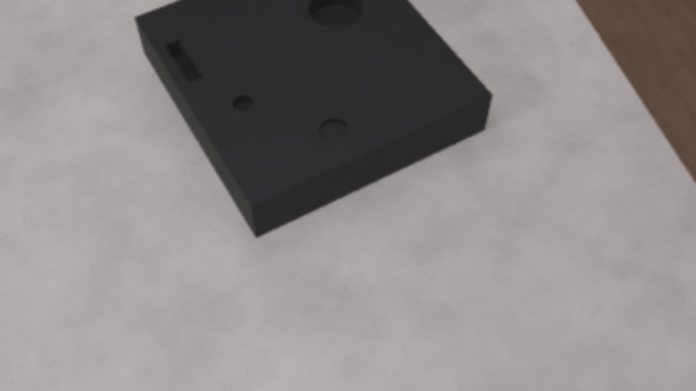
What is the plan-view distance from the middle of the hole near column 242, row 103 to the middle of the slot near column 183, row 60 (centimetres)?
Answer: 5.3
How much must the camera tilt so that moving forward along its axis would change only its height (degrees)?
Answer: 35
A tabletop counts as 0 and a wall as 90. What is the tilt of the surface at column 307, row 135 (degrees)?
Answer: 0
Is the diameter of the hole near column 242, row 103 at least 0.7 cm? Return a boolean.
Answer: true
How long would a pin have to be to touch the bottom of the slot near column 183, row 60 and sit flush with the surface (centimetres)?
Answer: 1.3
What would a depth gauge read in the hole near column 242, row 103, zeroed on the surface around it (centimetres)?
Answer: 0.6
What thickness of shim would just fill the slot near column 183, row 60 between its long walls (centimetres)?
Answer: 1.0
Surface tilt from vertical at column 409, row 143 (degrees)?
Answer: 1
